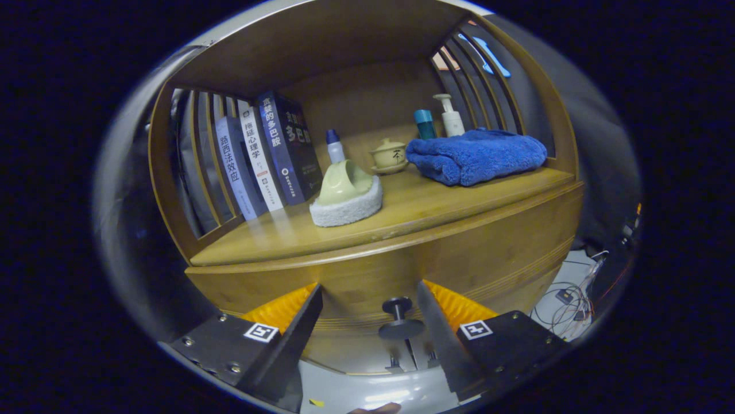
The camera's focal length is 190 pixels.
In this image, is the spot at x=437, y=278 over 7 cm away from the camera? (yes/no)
yes

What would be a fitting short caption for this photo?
Gripper facing a wooden shelf of household items

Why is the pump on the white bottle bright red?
The pump on the white bottle isn't red; it is a whitish colour.

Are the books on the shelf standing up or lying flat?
Standing upright

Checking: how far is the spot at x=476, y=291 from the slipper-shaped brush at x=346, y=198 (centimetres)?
16.1 cm

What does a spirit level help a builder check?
It shows whether a surface is truly horizontal or vertical.

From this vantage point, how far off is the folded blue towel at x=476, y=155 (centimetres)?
16.3 cm

